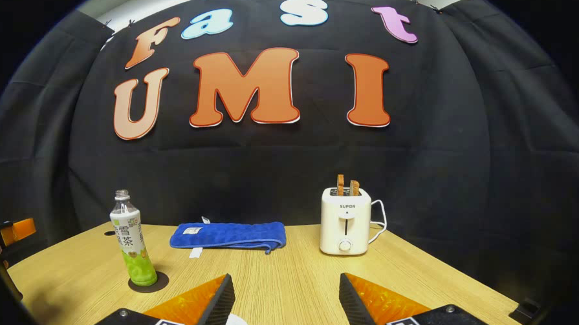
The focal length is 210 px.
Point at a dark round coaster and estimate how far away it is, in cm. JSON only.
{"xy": [162, 280], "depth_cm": 38.8}
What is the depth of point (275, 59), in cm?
70.7
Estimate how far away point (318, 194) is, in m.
0.848
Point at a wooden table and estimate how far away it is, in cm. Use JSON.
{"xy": [295, 311], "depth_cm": 32.3}
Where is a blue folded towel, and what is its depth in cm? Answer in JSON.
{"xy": [227, 233], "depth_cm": 67.4}
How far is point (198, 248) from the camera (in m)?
0.617
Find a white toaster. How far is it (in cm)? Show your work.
Position in the image: (345, 221)
Edges: (321, 220), (370, 222)
Span in the image = sqrt((370 - 321)^2 + (222 - 220)^2) = 49 px
True span: about 13.9 cm
Distance = focal length * true span / span in the image = 210 * 13.9 / 49 = 59.6 cm
